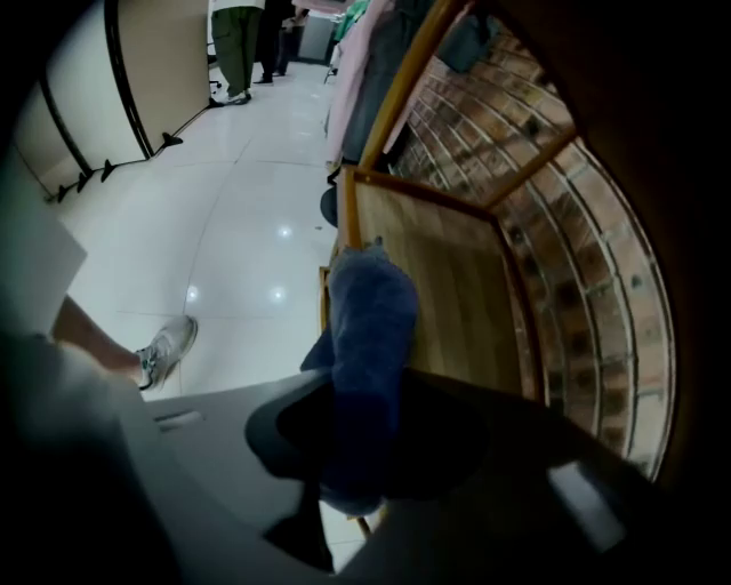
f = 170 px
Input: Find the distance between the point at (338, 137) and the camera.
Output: I'd estimate 44.0 cm.
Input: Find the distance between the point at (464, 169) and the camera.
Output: I'd estimate 38.4 cm.
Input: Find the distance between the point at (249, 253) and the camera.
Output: I'd estimate 53.4 cm.
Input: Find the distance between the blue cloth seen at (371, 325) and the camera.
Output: I'd estimate 9.3 cm.
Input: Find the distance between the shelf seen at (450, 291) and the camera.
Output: I'd estimate 18.4 cm.
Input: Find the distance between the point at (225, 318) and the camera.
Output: I'd estimate 44.3 cm.
